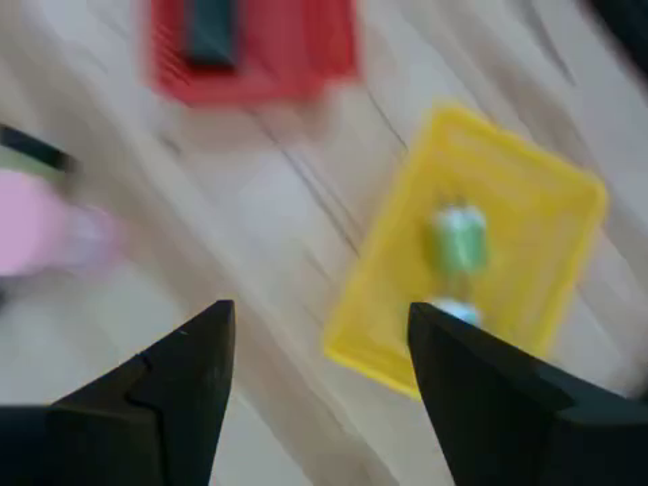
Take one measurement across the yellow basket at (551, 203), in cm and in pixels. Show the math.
True size ≈ 12.1 cm
Opposite edges: (373, 222), (566, 312)
Size in pixels = sqrt((566 - 373)^2 + (312 - 222)^2) = 213 px
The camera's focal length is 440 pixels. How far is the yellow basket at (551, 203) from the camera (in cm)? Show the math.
Distance = focal length * true size / size in pixels = 440 * 12.1 / 213 = 25.0 cm
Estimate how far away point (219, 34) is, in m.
0.267
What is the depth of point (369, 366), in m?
0.230
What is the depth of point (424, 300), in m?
0.287
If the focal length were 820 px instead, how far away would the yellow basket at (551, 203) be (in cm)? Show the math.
Distance = focal length * true size / size in pixels = 820 * 12.1 / 213 = 46.6 cm
